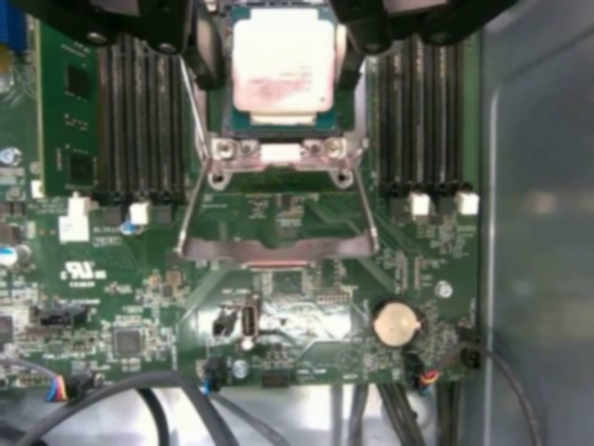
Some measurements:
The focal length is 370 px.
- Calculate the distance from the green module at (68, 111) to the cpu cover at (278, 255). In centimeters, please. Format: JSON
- {"estimate_cm": 10.2}
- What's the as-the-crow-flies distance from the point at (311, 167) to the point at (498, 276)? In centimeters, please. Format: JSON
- {"estimate_cm": 9.4}
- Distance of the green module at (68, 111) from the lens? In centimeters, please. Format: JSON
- {"estimate_cm": 14.0}
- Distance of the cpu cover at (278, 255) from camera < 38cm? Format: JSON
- {"estimate": true}
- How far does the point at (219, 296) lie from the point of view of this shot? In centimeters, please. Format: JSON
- {"estimate_cm": 16.8}
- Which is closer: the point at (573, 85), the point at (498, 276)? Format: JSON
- {"estimate": "point at (573, 85)"}
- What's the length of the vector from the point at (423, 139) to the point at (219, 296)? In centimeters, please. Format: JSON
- {"estimate_cm": 11.6}
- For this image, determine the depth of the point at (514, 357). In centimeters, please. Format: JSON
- {"estimate_cm": 14.7}
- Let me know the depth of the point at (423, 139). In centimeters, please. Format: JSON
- {"estimate_cm": 16.4}
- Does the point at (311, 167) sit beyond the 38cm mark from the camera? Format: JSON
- {"estimate": false}
